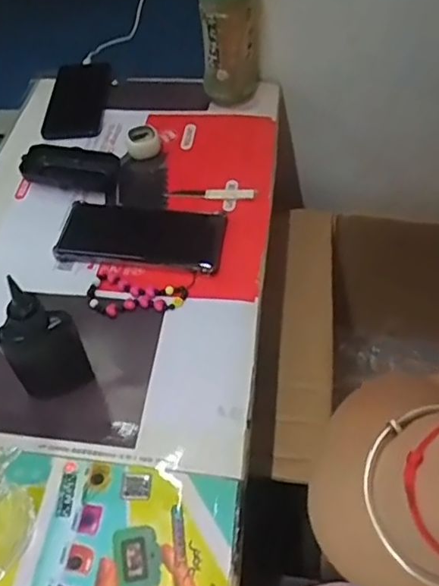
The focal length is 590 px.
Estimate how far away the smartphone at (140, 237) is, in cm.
60.1
